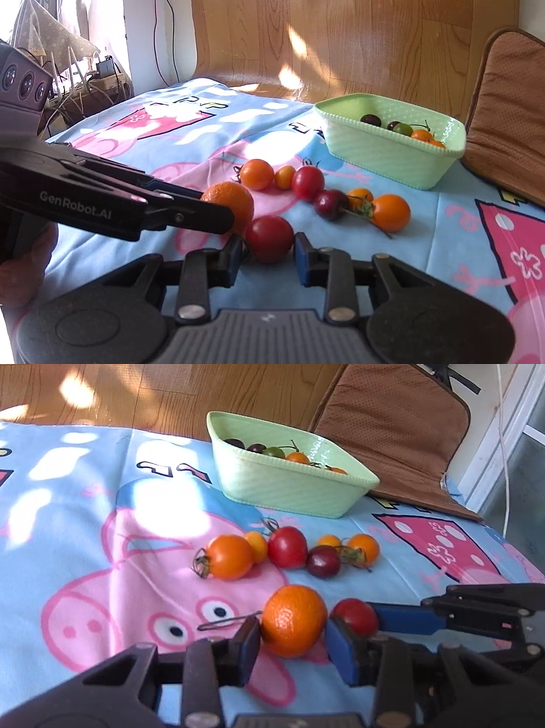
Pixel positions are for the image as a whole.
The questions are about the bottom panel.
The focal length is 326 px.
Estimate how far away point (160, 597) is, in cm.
17.1
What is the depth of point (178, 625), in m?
0.161
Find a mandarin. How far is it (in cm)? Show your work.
Position in the image: (294, 619)
Edge pixels: (277, 655), (307, 587)
Apparent size = √((307 − 277)² + (655 − 587)²) = 74 px
Actual size ≈ 3.6 cm
Depth = focal length × actual size / apparent size = 326 × 3.6 / 74 = 15.9 cm
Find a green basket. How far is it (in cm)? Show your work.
Position in the image: (285, 485)
Edge pixels: (212, 453), (375, 487)
Apparent size = √((375 − 212)² + (487 − 453)²) = 167 px
Actual size ≈ 15.5 cm
Depth = focal length × actual size / apparent size = 326 × 15.5 / 167 = 30.3 cm
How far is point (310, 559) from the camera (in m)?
0.235
